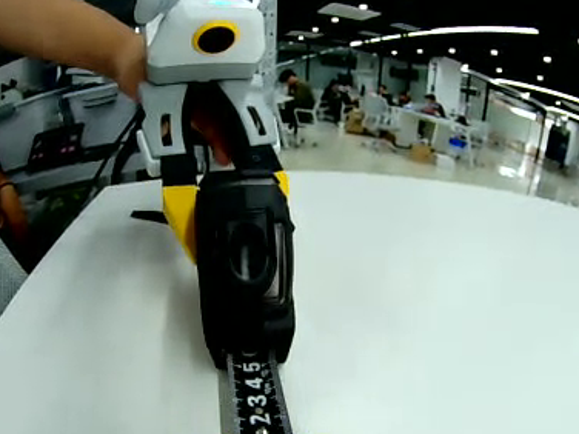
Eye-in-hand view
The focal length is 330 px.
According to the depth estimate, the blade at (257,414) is 0.4 feet from the camera.
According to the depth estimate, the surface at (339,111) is 17.6 feet from the camera.
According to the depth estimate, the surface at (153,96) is 0.7 feet from the camera.
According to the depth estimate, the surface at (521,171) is 13.6 feet from the camera.
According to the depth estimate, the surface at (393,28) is 17.2 feet from the camera.
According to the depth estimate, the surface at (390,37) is 17.8 feet from the camera.
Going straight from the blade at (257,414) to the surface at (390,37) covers 22.0 feet.
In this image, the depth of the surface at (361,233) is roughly 1.1 feet.
